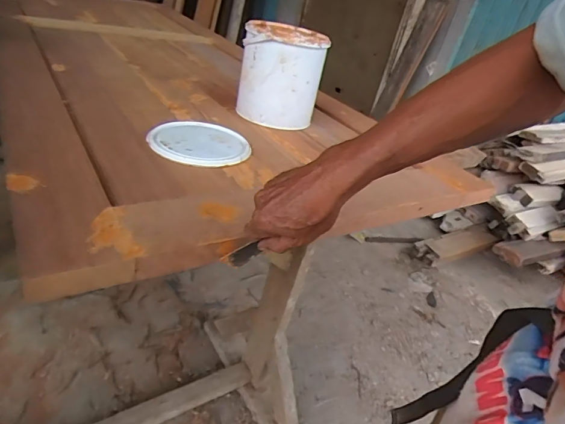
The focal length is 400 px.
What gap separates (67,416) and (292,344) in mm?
715

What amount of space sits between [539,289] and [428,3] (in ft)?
4.804

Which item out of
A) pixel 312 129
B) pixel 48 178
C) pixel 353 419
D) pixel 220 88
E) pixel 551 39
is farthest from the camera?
pixel 353 419

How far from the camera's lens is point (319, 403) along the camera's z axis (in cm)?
127.6

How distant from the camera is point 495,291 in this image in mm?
1827

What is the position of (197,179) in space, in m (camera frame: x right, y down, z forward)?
(-0.132, -0.050, 0.624)

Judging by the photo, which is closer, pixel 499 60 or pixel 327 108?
pixel 499 60

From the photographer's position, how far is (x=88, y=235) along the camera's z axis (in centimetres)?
45.0

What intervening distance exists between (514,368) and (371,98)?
231.1 centimetres

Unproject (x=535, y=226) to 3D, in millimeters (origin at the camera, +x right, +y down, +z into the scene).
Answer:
(1257, 70, 1993)

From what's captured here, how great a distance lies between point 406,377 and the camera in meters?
1.340

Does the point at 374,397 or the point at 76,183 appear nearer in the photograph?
the point at 76,183

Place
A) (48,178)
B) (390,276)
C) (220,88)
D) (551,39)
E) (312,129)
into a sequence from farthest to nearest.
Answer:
(390,276) → (220,88) → (312,129) → (48,178) → (551,39)

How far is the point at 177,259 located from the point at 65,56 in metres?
0.853

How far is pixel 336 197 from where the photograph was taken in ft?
1.293

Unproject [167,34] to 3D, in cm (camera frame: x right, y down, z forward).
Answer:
(-44.0, -68.0, 153.7)

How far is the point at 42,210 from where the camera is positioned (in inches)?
18.75

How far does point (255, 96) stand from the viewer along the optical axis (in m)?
0.847

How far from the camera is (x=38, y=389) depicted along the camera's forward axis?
1.105 meters

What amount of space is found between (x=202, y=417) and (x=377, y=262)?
3.712 ft

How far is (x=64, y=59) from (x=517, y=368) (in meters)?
1.128

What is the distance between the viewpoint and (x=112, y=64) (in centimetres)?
103.0
